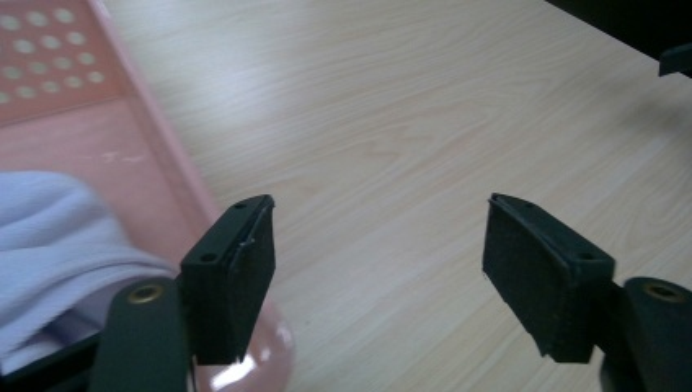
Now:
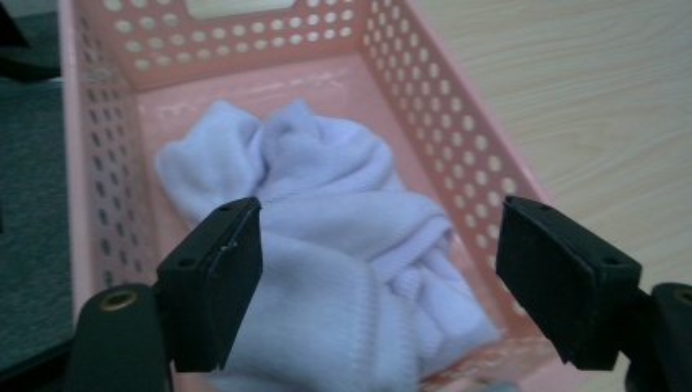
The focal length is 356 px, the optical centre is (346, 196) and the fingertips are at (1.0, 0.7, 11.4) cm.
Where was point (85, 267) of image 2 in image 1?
out of view
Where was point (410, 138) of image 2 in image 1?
[167, 179]
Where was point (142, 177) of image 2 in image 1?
out of view
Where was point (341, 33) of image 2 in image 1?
[92, 79]
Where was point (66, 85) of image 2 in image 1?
out of view
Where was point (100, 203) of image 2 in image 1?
out of view
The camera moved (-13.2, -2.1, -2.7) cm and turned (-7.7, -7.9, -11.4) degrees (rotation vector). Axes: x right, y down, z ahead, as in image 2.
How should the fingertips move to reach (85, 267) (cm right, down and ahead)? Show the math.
In image 1: out of view, so can't triangulate
Estimated depth ≈ 13.8 cm
Right of the camera = (x − centre x) × depth ÷ focal length = (85 − 346) × 13.8 ÷ 356 = -10.1 cm
Down from the camera = (y − centre y) × depth ÷ focal length = (267 − 196) × 13.8 ÷ 356 = 2.8 cm
Offset = (right, down, depth) − fingertips = (-10.1, 2.8, 13.8) − (1.0, 0.7, 11.4) = (-11.1, 2.1, 2.4) cm
Would the fingertips close on that exact spot? no
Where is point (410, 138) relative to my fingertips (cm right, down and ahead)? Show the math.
In image 1: (167, 179)
Lens distortion: small
Corrected for the turn = (167, 179) rotated by (7.7, 7.9, 11.4) degrees = (233, 104)
Disparity in x = 233 − 410 = -177 px
Pixels from centre = 233 − 346 = -113 px
Depth = (focal length × move right − pixels from centre × move ahead) ÷ disparity = (356 × (-13.2) − (-113) × (-2.7)) ÷ (-177) = (-4699.2 − 305.1) ÷ (-177) = -5004.3 ÷ (-177) = 28.3 cm
Right of the camera = (x − centre x) × depth ÷ focal length = (410 − 346) × 28.3 ÷ 356 = 5.1 cm
Down from the camera = (y − centre y) × depth ÷ focal length = (138 − 196) × 28.3 ÷ 356 = -4.6 cm
Offset = (right, down, depth) − fingertips = (5.1, -4.6, 28.3) − (1.0, 0.7, 11.4) = (4.1, -5.3, 16.9) cm
Would the fingertips close on that exact spot? no
